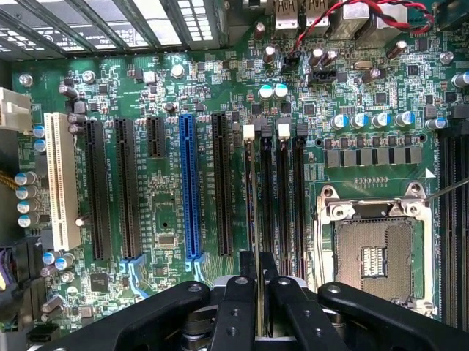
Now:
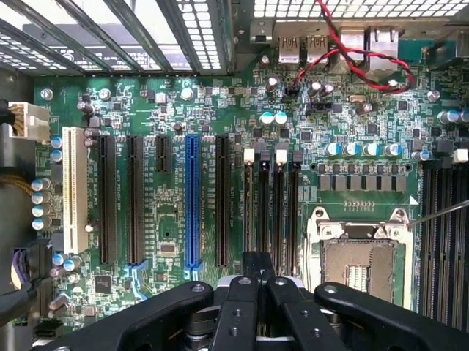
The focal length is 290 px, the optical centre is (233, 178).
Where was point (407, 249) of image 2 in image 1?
[426, 226]
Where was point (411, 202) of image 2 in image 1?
[427, 175]
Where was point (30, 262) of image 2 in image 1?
[17, 261]
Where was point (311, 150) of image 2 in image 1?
[316, 124]
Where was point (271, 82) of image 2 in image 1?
[268, 52]
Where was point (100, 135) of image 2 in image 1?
[86, 121]
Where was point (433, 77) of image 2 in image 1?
[445, 38]
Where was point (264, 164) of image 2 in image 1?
[265, 141]
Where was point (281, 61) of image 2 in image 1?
[278, 27]
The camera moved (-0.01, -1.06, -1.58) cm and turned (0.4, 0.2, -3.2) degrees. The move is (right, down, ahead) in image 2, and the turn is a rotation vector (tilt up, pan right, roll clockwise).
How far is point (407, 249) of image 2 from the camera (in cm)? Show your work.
In image 1: (426, 226)
Lens distortion: small
Without the rotation = (426, 226) rotated by (-0.4, -0.2, 3.2) degrees = (422, 239)
Parallax in x = 422 − 407 = 15 px
Pixels from centre = 422 − 233 = 189 px
Depth = (focal length × move right − pixels from centre × move ahead) / parallax = (290 × (-0.01) − 189 × (-1.58)) / 15 = (-2.9 − (-298.62)) / 15 = 295.72 / 15 = 19.7 cm
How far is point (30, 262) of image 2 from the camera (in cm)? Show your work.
In image 1: (17, 261)
Lens distortion: small
Without the rotation = (17, 261) rotated by (-0.4, -0.2, 3.2) degrees = (11, 251)
Parallax in x = 11 − 30 = -19 px
Pixels from centre = 11 − 233 = -222 px
Depth = (focal length × move right − pixels from centre × move ahead) / parallax = (290 × (-0.01) − (-222) × (-1.58)) / (-19) = (-2.9 − 350.76) / (-19) = -353.66 / (-19) = 18.6 cm
